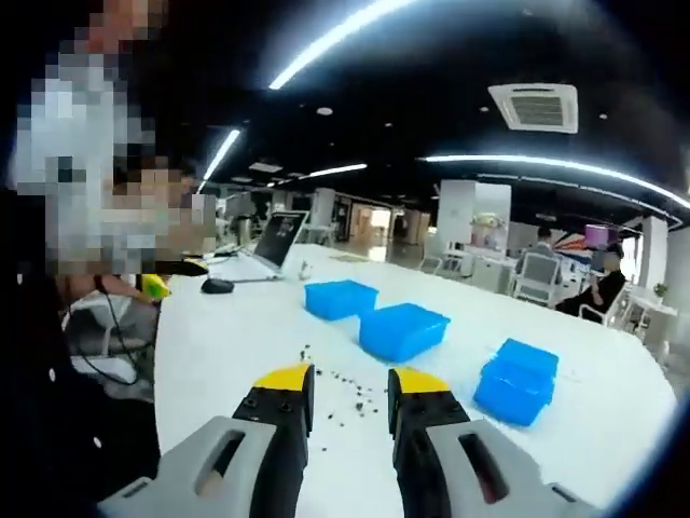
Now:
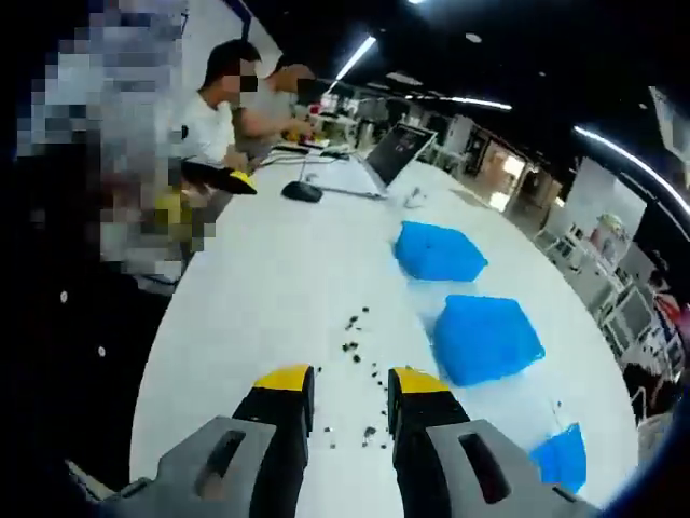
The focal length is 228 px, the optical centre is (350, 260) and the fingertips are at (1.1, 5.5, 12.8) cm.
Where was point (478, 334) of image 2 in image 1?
[391, 327]
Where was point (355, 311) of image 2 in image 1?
[300, 349]
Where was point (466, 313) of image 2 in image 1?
[377, 322]
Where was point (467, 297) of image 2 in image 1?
[373, 312]
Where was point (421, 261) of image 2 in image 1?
[328, 308]
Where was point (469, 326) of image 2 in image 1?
[384, 328]
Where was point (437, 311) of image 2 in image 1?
[356, 329]
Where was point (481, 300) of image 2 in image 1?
[384, 311]
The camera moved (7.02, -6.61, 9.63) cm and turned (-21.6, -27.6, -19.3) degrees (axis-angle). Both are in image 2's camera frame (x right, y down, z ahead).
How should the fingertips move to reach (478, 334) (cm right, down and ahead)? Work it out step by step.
In image 1: (391, 327)
Lens distortion: too large to triangulate
Depth by eye ≈ 25.4 cm
Right of the camera ≈ 16.7 cm
Down from the camera ≈ 9.6 cm
From the fingertips = (right, down, depth) - fingertips = (16.7, 9.6, 25.4) - (1.1, 5.5, 12.8) = (15.6, 4.1, 12.6) cm
Between the fingers? no
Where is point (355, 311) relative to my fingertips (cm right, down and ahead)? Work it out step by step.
In image 1: (300, 349)
Lens distortion: too large to triangulate
Depth by eye ≈ 29.9 cm
Right of the camera = (x - centre x) · depth / focal length = (355 - 350) · 29.9 / 228 = 0.7 cm
Down from the camera = (y - centre y) · depth / focal length = (311 - 260) · 29.9 / 228 = 6.7 cm
From the fingertips = (right, down, depth) - fingertips = (0.7, 6.7, 29.9) - (1.1, 5.5, 12.8) = (-0.4, 1.2, 17.1) cm
Between the fingers? no
